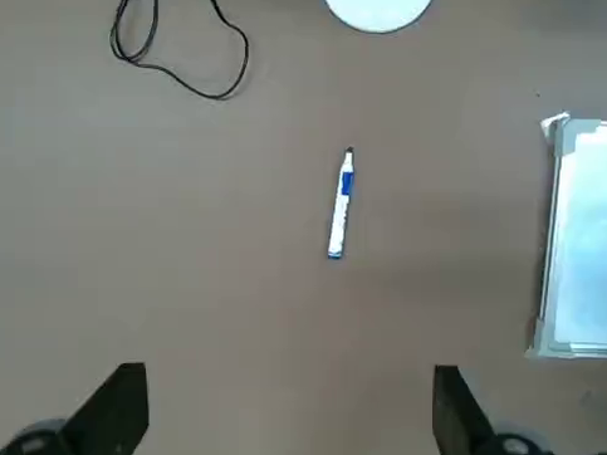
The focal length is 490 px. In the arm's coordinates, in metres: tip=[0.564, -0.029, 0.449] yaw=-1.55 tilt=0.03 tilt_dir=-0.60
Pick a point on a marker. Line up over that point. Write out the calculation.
Marker: at (346, 172)
Going straight down, the gripper lands at: (312, 218)
Gap right in the image: about 0.042 m
Gap up in the image: about 0.056 m
Image right, in the arm's axes = (cos(yaw), sin(yaw)) = (cos(-1.55), sin(-1.55)) = (0.021, -1.000)
Image up, in the arm's axes = (-sin(yaw), cos(yaw)) = (1.000, 0.021)
Move = gap right * image right + gap up * image up = 0.042 * (0.021, -1.000) + 0.056 * (1.000, 0.021) = (0.057, -0.041) m
New position = tip + move = (0.564, -0.029) + (0.057, -0.041) = (0.621, -0.070) m
Length of the move = sqrt(0.057^2 + (-0.041)^2) = 0.070 m
Lined up before the move (within 0.02 m)? 0.070 >= 0.02, so no
